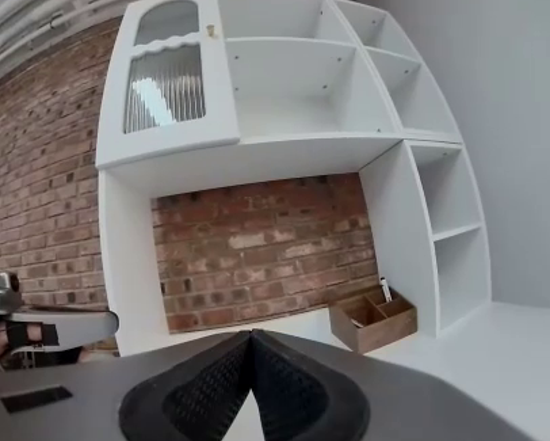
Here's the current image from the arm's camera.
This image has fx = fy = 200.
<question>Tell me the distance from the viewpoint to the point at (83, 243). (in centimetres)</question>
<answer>55.6 cm from the camera.</answer>
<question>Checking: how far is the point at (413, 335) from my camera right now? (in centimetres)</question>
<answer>46.2 cm from the camera.</answer>
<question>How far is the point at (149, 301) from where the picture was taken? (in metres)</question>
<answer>0.444 m, roughly.</answer>
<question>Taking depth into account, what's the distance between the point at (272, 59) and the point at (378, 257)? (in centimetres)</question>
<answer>Straight line: 68.8 cm.</answer>
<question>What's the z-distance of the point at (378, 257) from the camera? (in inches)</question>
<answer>Its depth is about 25.2 in.</answer>
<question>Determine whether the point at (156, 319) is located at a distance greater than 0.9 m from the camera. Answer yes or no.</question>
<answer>no</answer>
